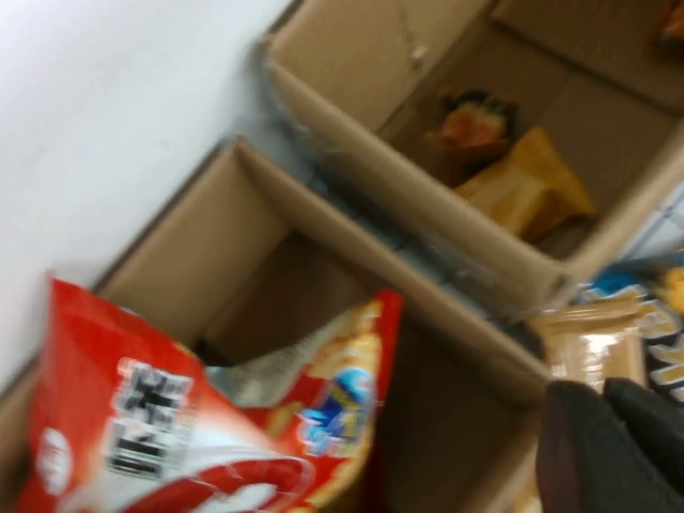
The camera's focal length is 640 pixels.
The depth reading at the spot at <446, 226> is 28.5 cm.
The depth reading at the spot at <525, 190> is 42.4 cm.
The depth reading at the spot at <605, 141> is 44.3 cm.
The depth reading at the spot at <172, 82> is 28.5 cm.
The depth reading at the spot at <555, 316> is 38.1 cm.
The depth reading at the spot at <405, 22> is 39.1 cm.
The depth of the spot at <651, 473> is 8.1 cm.
